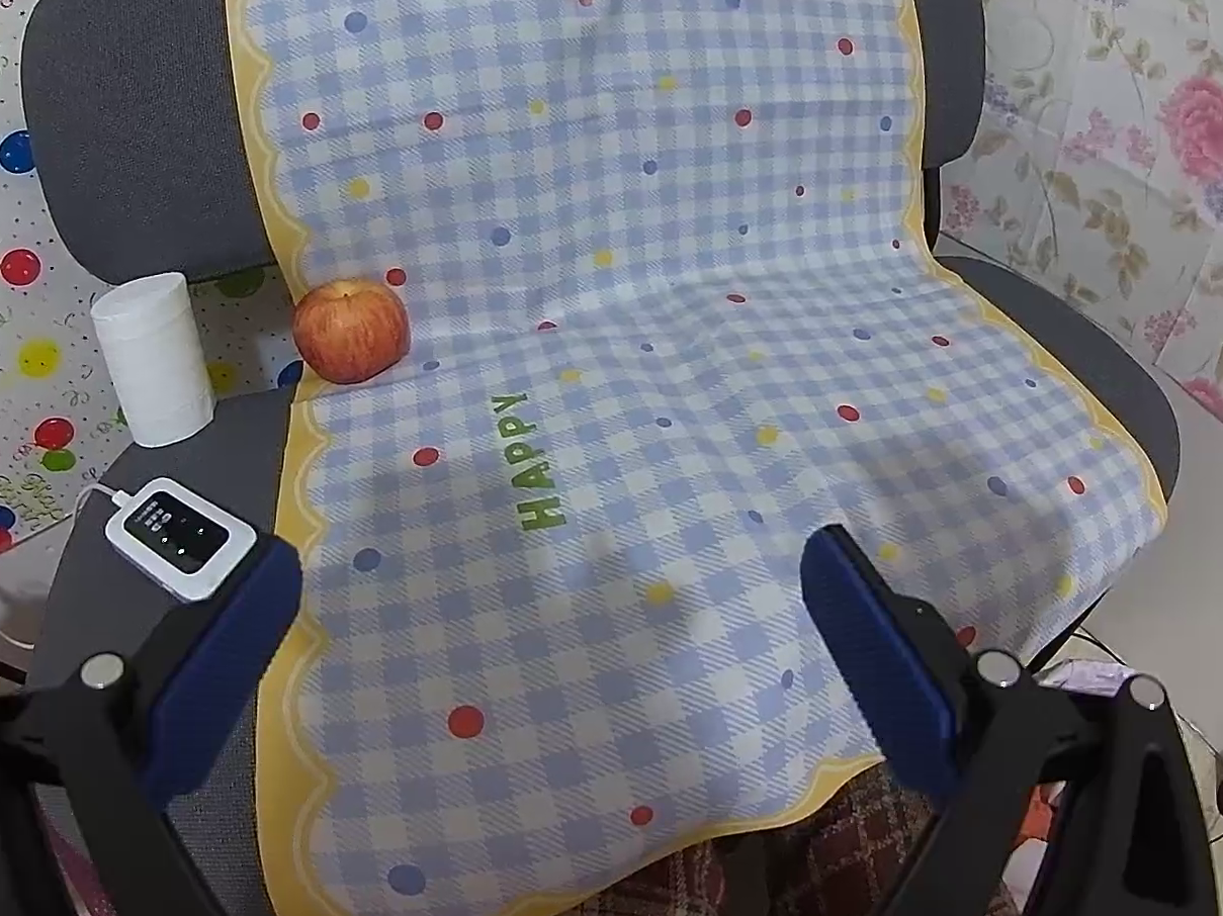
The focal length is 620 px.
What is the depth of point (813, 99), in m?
0.458
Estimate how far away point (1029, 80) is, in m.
0.482
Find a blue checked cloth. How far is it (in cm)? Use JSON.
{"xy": [615, 117], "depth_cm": 43.3}
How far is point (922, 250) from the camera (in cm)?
53.0
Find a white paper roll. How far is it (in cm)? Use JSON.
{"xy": [149, 341], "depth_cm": 34.3}
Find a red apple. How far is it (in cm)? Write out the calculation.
Position in the image: (351, 328)
Opposite edges: (300, 353), (402, 303)
Size in the image = √((402 − 300)² + (353 − 303)²) = 114 px
Actual size ≈ 7.9 cm
Distance from the camera = focal length × actual size ÷ size in the image = 620 × 7.9 ÷ 114 = 43.0 cm
